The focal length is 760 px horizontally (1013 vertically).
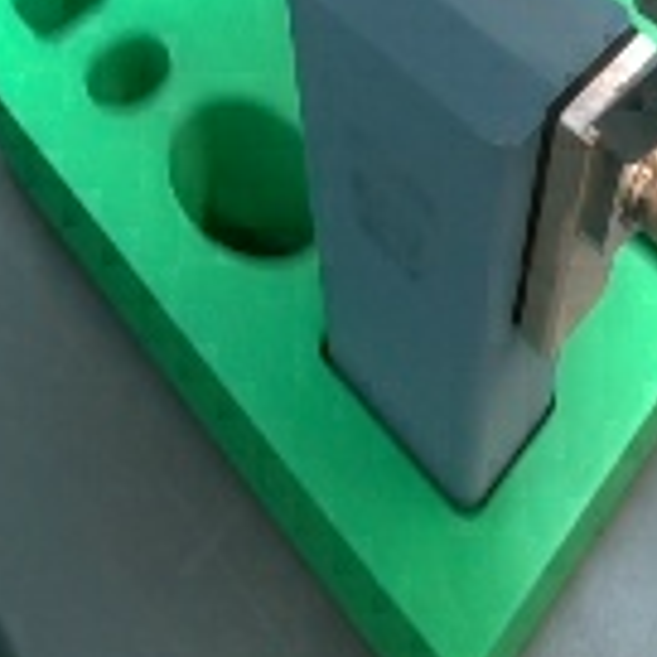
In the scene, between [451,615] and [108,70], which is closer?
[451,615]

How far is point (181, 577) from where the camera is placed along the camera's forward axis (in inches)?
8.53

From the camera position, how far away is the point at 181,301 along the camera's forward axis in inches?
7.78

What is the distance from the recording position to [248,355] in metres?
0.19

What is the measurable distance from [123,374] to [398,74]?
16.2 centimetres

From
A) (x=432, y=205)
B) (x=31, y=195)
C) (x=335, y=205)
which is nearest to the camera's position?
(x=432, y=205)

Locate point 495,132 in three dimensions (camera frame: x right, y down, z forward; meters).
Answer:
(0.023, -0.020, 0.103)

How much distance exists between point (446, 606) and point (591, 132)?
0.09 meters

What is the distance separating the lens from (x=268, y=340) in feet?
0.62

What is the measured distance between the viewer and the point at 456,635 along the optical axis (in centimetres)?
15.4

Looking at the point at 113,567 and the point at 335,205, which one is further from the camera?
the point at 113,567

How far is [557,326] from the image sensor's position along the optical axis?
123 mm

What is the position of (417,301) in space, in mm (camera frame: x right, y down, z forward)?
(17, -4, 138)

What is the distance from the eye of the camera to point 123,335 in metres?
0.26

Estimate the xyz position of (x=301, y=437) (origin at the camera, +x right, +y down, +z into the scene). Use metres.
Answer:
(-0.006, 0.019, 0.177)

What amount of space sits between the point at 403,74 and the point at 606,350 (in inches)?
3.79

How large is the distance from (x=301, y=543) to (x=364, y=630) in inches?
0.95

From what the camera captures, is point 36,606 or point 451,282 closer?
point 451,282

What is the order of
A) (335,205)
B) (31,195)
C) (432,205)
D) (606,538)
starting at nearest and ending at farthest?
1. (432,205)
2. (335,205)
3. (606,538)
4. (31,195)

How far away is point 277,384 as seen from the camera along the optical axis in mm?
185

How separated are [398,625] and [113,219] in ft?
0.37

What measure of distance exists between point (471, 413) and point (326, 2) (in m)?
0.06

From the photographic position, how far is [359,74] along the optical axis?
11.9 cm
